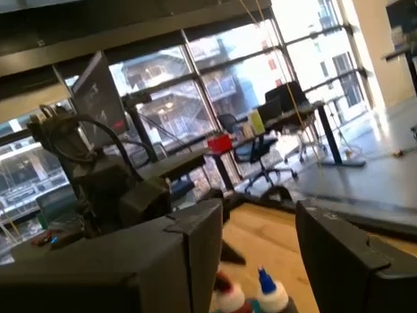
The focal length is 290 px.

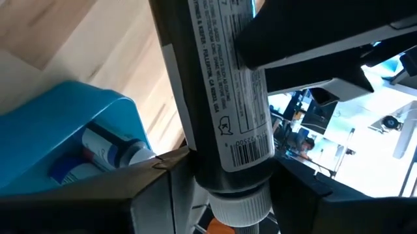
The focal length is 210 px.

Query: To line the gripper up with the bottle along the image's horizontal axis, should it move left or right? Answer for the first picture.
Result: right
